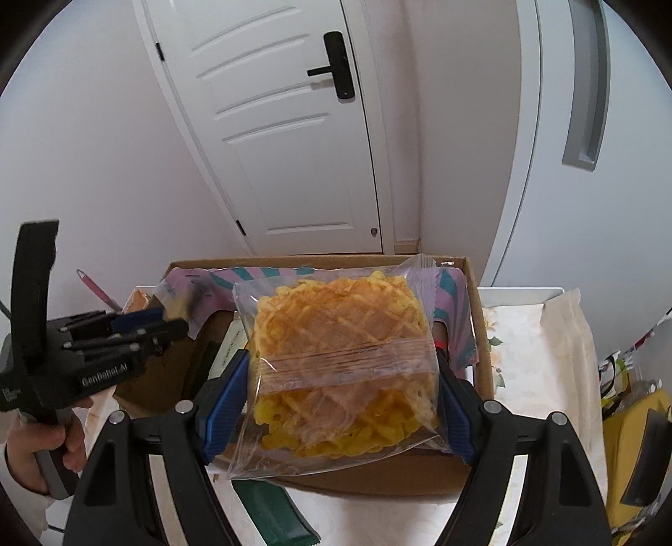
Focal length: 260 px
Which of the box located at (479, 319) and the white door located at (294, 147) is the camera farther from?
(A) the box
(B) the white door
B
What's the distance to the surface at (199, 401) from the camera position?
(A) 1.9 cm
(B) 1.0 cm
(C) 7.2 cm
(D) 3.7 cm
C
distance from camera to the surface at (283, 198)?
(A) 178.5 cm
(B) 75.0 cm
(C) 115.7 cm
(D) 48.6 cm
C
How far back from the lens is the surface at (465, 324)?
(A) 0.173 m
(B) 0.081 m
A
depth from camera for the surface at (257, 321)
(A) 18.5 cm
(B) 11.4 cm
B
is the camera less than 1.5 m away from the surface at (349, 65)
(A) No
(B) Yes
B
